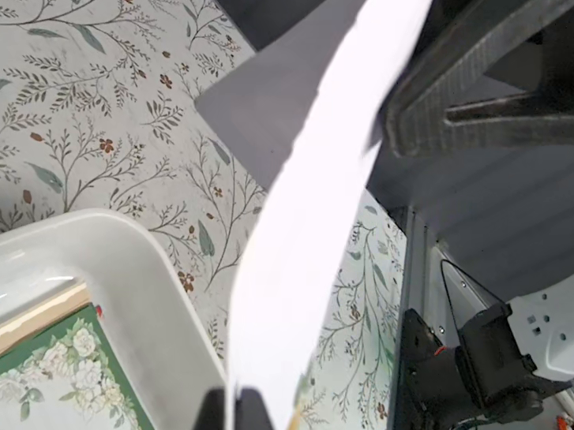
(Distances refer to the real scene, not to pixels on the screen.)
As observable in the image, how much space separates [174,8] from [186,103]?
139 mm

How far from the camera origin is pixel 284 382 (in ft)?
0.393

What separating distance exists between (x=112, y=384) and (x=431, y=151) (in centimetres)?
28.4

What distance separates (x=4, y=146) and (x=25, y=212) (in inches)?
1.95

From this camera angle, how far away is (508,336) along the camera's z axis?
56.2 centimetres

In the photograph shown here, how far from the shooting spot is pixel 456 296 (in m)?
0.851

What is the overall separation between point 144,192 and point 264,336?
36.7 cm

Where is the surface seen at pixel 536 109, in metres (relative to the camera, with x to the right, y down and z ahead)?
(0.063, -0.027, 0.142)

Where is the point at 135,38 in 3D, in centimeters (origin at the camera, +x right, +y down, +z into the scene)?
(-16.0, -17.4, 52.5)

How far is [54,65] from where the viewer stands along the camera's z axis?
0.425 metres

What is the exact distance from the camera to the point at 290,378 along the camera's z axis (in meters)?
0.122

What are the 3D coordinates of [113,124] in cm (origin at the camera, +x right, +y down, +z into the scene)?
(-15.5, -7.6, 45.1)

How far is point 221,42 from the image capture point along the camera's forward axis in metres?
0.656

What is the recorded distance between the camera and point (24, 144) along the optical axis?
1.226 feet

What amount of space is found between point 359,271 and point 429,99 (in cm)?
55.0

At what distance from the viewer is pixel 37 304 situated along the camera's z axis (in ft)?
1.092

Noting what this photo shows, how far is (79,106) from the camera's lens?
1.409 feet
